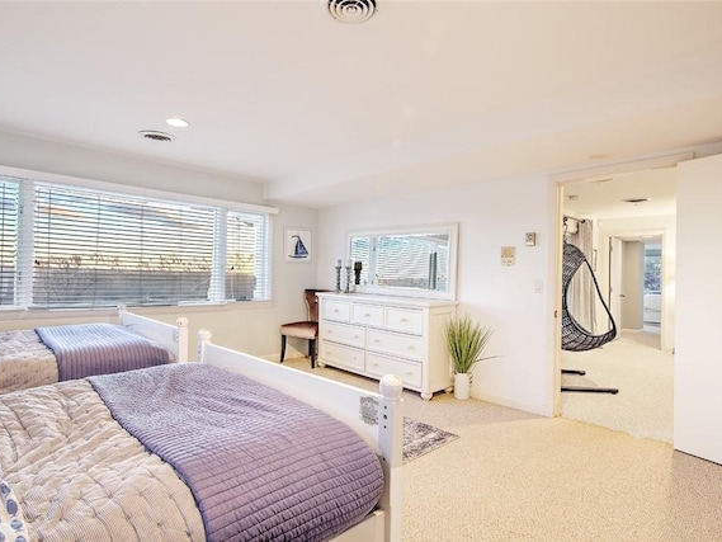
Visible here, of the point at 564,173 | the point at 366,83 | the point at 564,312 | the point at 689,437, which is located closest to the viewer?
the point at 366,83

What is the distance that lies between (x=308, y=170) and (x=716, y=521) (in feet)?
12.7

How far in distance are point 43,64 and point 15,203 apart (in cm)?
168

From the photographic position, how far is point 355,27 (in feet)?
5.78

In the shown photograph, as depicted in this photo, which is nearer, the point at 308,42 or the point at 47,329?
the point at 308,42

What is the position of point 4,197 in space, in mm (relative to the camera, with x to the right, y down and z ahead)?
(-2866, -591, 3125)

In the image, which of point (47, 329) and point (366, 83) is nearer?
point (366, 83)

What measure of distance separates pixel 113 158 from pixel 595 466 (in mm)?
4520

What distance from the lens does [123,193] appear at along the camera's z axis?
3705 mm

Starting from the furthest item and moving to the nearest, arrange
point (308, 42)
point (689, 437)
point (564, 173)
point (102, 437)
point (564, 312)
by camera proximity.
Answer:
point (564, 312)
point (564, 173)
point (689, 437)
point (308, 42)
point (102, 437)

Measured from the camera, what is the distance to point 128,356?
252 centimetres

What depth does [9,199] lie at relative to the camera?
3151mm

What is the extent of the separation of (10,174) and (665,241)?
833 cm

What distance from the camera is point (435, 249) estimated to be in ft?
13.8

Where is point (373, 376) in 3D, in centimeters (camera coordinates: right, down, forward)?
(13, 111, 424)

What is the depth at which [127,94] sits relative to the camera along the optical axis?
242 centimetres

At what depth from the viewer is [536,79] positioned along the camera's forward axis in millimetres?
2212

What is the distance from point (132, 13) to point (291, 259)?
364 cm

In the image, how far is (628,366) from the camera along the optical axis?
207 inches

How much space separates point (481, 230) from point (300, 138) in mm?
1886

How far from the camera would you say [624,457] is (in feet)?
8.66

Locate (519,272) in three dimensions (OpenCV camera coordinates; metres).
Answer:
(1.40, 0.01, 3.58)

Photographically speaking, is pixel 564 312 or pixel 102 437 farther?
pixel 564 312
